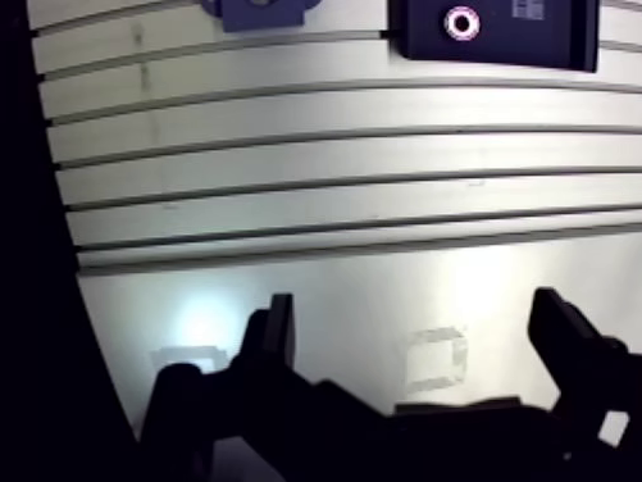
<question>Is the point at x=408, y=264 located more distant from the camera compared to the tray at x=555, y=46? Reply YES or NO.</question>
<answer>YES</answer>
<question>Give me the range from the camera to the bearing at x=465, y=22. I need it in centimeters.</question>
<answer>43.3 centimeters</answer>
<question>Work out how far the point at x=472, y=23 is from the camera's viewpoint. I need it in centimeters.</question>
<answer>42.9 centimeters</answer>
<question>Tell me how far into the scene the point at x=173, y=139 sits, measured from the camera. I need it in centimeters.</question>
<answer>47.9 centimeters</answer>
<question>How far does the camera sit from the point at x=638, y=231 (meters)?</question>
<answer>0.539 meters</answer>
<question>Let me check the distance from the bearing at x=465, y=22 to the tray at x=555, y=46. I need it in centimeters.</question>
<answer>10.6 centimeters</answer>
